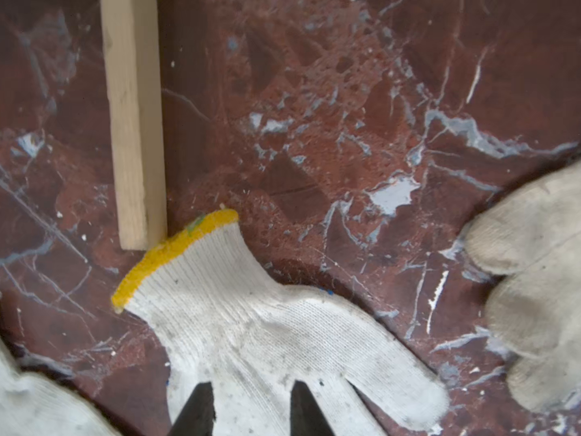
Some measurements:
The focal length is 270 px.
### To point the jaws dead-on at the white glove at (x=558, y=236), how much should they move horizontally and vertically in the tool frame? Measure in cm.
right: 13.5 centimetres and up: 3.6 centimetres

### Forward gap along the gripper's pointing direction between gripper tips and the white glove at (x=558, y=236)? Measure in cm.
4.5 centimetres

